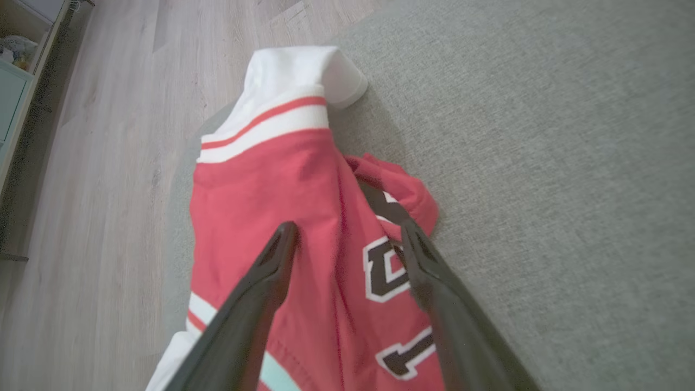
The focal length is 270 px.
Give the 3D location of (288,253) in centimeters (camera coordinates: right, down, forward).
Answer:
(-2.0, 1.6, 9.0)

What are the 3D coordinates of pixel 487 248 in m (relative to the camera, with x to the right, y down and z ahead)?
(0.068, 0.020, 0.128)

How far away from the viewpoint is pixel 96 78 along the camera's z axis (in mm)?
1324

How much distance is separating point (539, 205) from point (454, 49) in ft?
0.38

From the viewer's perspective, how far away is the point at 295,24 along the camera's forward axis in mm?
840

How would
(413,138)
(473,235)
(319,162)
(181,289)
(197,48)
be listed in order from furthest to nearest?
(197,48), (181,289), (413,138), (473,235), (319,162)

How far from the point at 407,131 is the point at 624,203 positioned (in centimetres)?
11.0

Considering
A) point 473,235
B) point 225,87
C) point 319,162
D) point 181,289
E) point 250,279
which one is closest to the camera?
point 250,279

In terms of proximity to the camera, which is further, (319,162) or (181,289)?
(181,289)

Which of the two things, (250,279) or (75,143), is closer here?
(250,279)

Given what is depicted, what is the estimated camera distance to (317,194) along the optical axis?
10.5 cm

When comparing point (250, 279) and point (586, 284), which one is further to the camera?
point (586, 284)

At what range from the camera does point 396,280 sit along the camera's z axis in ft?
0.35

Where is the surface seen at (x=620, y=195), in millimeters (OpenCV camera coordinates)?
(121, -5, 113)

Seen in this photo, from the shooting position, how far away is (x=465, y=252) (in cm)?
13.2

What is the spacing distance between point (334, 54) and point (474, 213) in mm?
113

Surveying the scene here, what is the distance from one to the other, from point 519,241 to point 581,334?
0.04 meters

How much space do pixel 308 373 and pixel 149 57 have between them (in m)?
1.57

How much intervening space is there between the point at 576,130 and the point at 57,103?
90.14 inches

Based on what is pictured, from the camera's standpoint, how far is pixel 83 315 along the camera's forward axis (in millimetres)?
833

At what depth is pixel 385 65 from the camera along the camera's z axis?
7.54 inches

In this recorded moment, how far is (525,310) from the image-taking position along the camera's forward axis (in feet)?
0.38

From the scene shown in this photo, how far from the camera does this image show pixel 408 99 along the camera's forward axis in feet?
0.57
